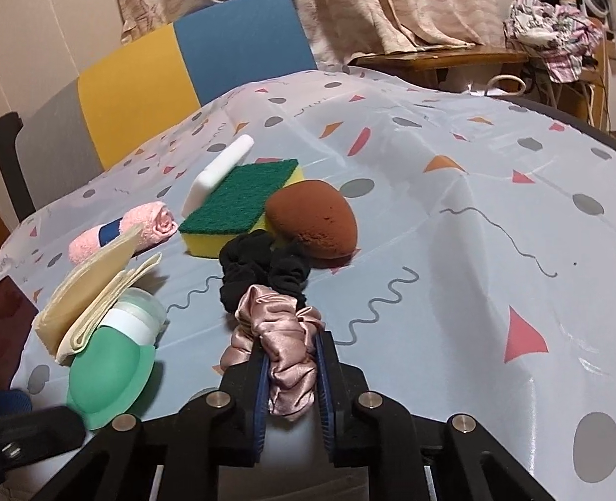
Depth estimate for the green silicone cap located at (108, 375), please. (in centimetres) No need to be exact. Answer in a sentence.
Looking through the camera, the green silicone cap located at (108, 375) is about 12 centimetres away.
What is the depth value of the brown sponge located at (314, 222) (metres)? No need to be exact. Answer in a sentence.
The range from the camera to the brown sponge located at (314, 222) is 0.18 metres.
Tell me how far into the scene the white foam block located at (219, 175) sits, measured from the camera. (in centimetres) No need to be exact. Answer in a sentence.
The white foam block located at (219, 175) is at a depth of 26 centimetres.
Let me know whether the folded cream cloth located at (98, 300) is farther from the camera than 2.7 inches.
yes
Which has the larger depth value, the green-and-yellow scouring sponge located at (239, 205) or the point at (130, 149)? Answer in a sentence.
Between the green-and-yellow scouring sponge located at (239, 205) and the point at (130, 149), the greater distance from the camera belongs to the point at (130, 149).
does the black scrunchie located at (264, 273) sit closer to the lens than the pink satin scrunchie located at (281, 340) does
no
